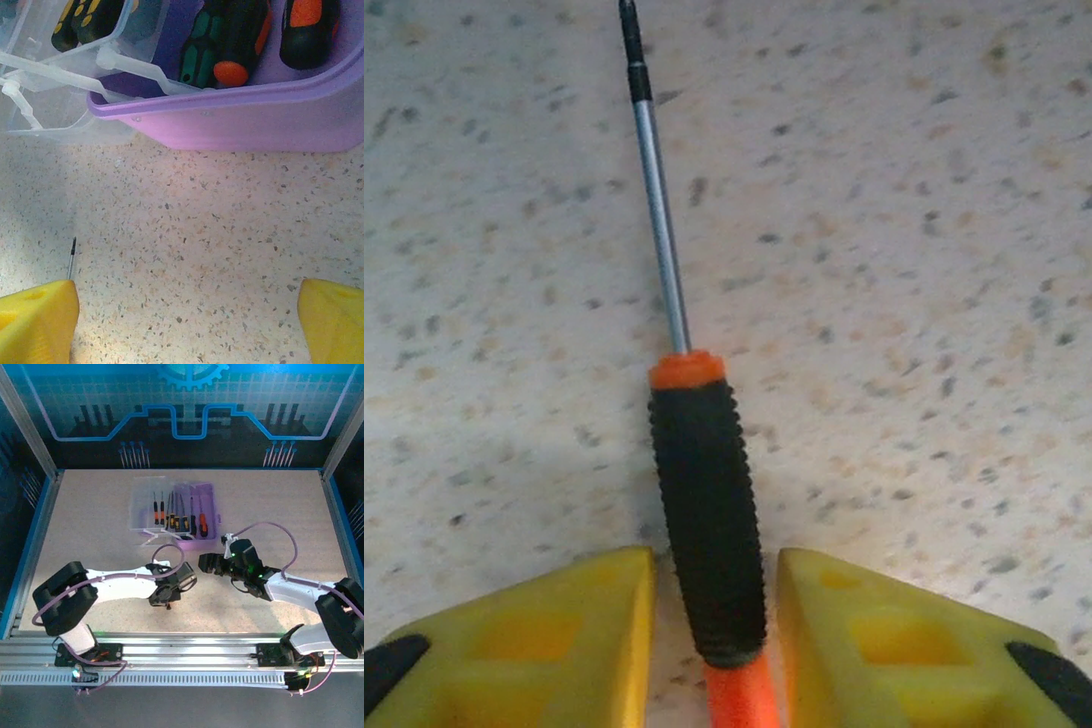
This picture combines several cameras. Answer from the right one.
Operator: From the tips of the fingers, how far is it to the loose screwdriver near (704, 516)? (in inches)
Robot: It measures 0.8 inches.
